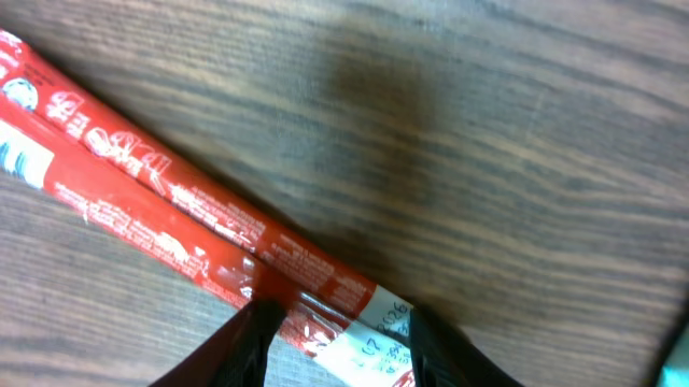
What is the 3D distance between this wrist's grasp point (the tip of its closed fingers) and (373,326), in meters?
0.009

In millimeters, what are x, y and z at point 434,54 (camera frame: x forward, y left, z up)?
(80, -21, 32)

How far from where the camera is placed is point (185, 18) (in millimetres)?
83

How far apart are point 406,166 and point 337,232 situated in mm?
26

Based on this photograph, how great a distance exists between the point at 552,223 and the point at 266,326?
0.078m

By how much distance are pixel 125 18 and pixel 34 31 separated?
0.081 feet

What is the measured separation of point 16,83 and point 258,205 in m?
0.068

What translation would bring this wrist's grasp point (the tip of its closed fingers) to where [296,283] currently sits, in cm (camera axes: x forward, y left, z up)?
(0.0, 1.2, 1.0)

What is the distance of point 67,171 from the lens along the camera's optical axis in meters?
0.092

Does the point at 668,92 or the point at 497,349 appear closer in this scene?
the point at 668,92

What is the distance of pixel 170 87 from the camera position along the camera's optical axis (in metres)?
0.088

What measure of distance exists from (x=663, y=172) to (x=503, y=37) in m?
0.051

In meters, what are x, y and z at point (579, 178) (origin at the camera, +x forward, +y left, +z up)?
(0.085, -0.058, 0.003)

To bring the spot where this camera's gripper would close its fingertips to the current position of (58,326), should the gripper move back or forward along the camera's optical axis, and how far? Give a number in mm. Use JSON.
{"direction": "forward", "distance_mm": 19}

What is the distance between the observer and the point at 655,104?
7.9 cm

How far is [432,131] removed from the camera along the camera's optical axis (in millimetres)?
85

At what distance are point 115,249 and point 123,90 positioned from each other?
47 mm

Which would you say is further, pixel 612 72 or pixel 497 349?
pixel 497 349

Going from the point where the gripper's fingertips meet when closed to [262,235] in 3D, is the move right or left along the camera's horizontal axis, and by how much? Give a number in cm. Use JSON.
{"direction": "left", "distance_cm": 2.1}

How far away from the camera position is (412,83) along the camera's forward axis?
0.082 metres

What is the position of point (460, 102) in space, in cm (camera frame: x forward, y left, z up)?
(8.2, -2.8, 2.1)

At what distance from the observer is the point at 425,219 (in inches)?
3.59

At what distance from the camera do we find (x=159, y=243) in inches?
3.74

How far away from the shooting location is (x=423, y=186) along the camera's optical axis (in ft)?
0.292
